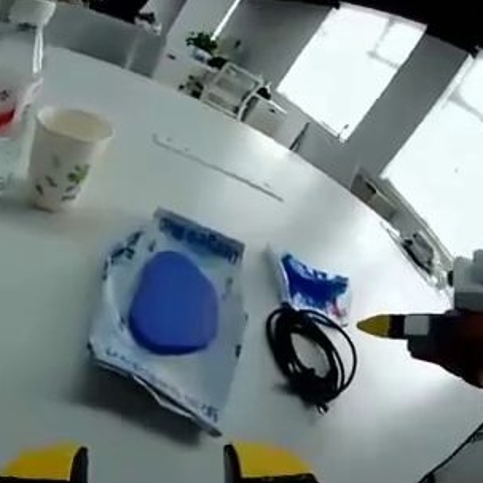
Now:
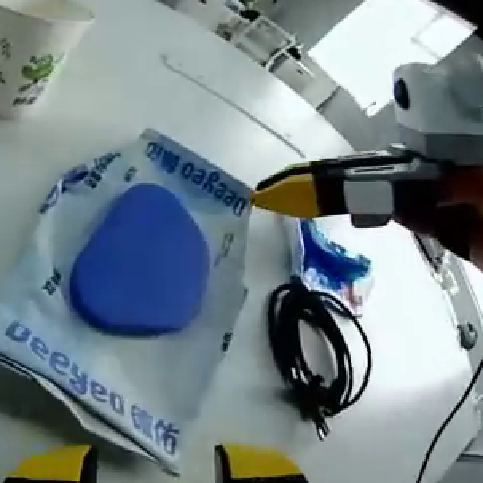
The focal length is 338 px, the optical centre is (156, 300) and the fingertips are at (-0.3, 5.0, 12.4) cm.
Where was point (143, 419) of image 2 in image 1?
[193, 403]
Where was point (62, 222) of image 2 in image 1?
[117, 285]
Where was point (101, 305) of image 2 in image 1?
[152, 335]
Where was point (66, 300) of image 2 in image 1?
[130, 335]
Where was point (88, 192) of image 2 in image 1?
[127, 262]
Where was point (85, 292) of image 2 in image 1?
[140, 328]
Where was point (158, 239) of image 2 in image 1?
[180, 289]
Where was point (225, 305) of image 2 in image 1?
[233, 327]
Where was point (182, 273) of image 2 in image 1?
[200, 310]
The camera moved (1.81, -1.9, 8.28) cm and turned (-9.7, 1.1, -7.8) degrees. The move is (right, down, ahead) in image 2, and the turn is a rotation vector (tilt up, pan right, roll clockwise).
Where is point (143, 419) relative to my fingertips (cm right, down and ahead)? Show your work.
In image 1: (193, 403)
Lens distortion: small
Without the rotation = (193, 403) rotated by (9.7, -1.1, 7.8) degrees = (175, 346)
Parallax in y = 346 - 419 = -73 px
Pixels from centre = 346 - 300 = 46 px
Depth = (focal length * move down - pixels from centre * move ahead) / parallax = (338 * (-1.9) - 46 * 8.28) / (-73) = (-642.2 - 380.88) / (-73) = -1023.08 / (-73) = 14.0 cm
Right of the camera ≈ -0.6 cm
Down from the camera ≈ 5.2 cm
From the fingertips = (right, down, depth) - fingertips = (-0.6, 5.2, 14.0) - (-0.3, 5.0, 12.4) = (-0.3, 0.2, 1.6) cm
Between the fingers? no
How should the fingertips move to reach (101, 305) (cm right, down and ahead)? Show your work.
In image 1: (152, 335)
Lens distortion: small
Without the rotation = (152, 335) rotated by (9.7, -1.1, 7.8) degrees = (145, 276)
Parallax in x = 145 - 101 = 44 px
Pixels from centre = 145 - 156 = -11 px
Depth = (focal length * move right - pixels from centre * move ahead) / parallax = (338 * 1.81 - (-11) * 8.28) / 44 = (611.78 - (-91.08)) / 44 = 702.86 / 44 = 16.0 cm
Right of the camera = (x - centre x) * depth / focal length = (101 - 156) * 16.0 / 338 = -2.6 cm
Down from the camera = (y - centre y) * depth / focal length = (305 - 300) * 16.0 / 338 = 0.2 cm
From the fingertips = (right, down, depth) - fingertips = (-2.6, 0.2, 16.0) - (-0.3, 5.0, 12.4) = (-2.3, -4.8, 3.6) cm
Between the fingers? no
